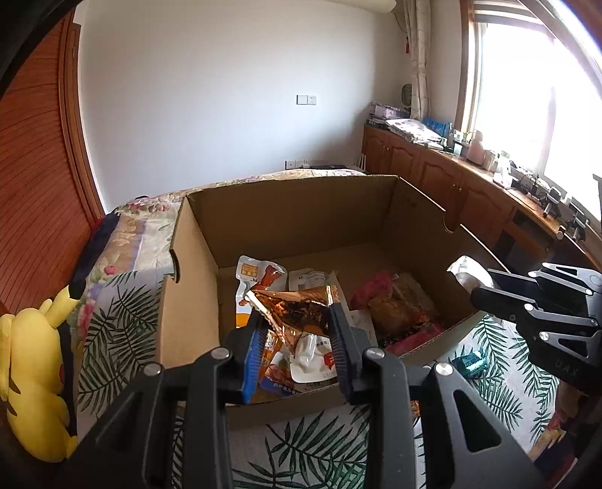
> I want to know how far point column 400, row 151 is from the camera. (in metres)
About 1.557 metres.
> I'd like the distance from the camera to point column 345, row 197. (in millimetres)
About 313 millimetres.
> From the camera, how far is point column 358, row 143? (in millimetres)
About 2014 millimetres.
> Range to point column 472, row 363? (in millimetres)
About 193 millimetres.
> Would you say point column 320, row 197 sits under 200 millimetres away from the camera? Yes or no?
No.
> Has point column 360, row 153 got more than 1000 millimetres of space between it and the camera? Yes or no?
Yes.
